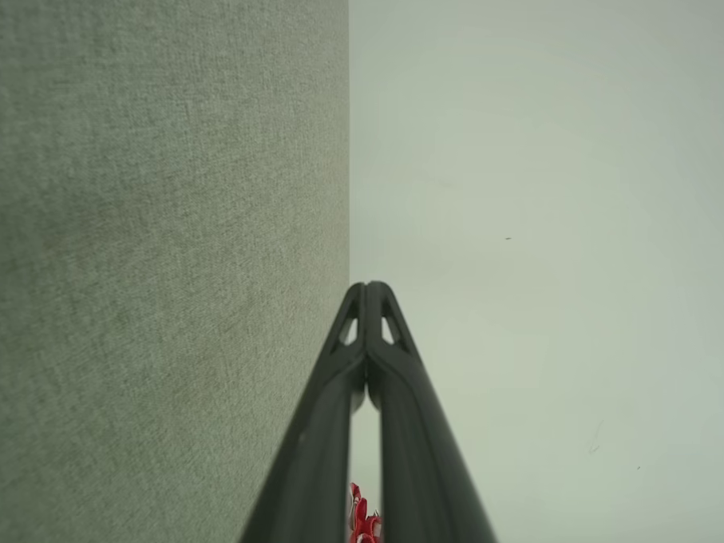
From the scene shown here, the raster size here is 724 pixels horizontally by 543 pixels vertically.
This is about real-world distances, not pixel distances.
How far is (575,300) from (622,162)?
6.12 inches

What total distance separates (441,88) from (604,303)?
0.978 ft

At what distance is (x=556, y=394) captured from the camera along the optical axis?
19.59 inches

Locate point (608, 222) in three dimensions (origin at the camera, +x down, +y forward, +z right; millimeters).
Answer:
(-51, 405, 258)

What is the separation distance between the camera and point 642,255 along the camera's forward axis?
16.10 inches

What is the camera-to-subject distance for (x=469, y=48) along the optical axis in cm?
38.9

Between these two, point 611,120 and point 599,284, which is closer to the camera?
point 611,120

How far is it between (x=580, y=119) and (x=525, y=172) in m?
0.07

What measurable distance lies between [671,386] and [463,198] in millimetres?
344

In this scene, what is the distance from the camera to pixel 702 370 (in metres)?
0.46

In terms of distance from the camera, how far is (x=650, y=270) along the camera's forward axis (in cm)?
41.3

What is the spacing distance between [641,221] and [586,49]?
18.1 cm

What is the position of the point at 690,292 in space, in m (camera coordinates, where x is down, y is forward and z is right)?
(0.023, 0.417, 0.357)

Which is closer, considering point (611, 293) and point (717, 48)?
point (717, 48)

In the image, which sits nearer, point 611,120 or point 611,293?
point 611,120

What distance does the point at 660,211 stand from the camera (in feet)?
1.28

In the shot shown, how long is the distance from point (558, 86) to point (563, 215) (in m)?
0.13

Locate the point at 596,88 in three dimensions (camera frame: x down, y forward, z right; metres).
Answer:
(-0.177, 0.366, 0.227)

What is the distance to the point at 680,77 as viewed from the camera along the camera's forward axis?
1.138 ft

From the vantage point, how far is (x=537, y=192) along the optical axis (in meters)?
0.41

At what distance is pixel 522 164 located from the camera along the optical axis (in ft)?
1.33
